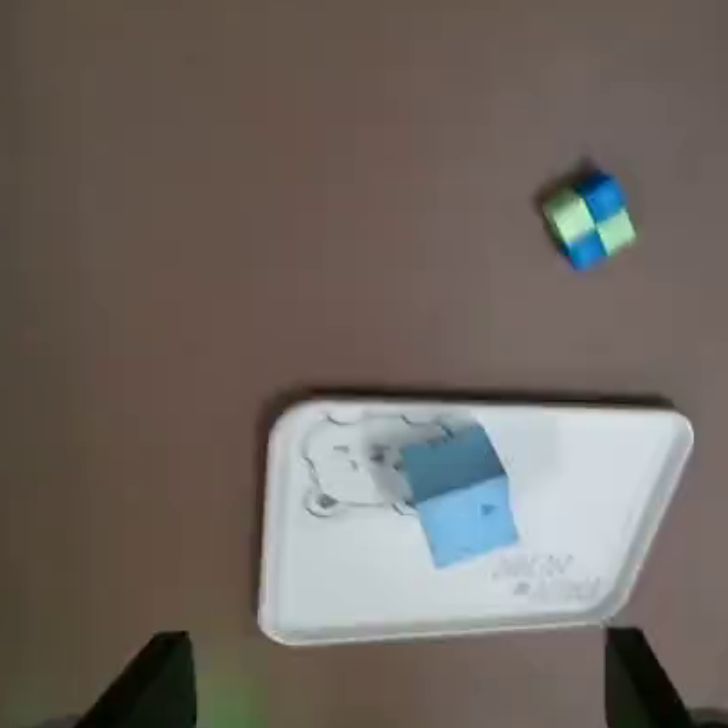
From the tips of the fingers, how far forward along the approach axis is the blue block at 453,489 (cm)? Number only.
28.1
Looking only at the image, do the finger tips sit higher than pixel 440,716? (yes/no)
Yes
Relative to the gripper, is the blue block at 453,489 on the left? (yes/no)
No
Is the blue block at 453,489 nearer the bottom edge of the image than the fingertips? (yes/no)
No
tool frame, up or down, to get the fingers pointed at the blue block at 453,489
down
